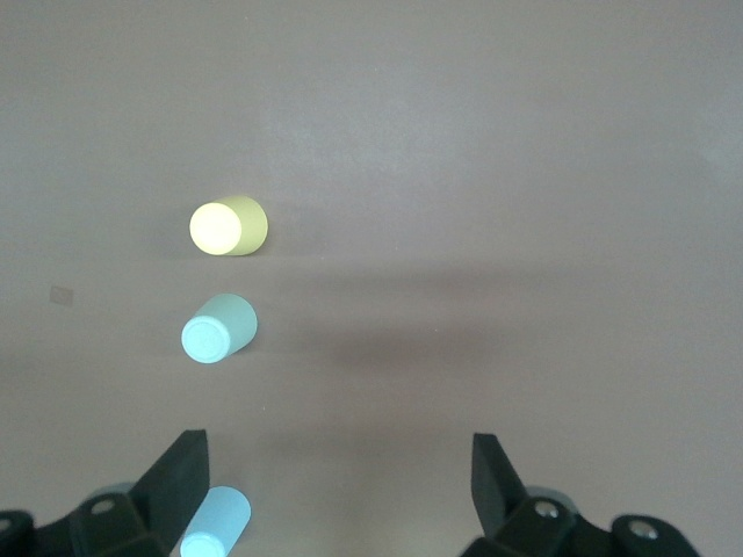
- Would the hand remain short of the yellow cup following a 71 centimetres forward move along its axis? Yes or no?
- no
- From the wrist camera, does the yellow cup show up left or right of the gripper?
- left
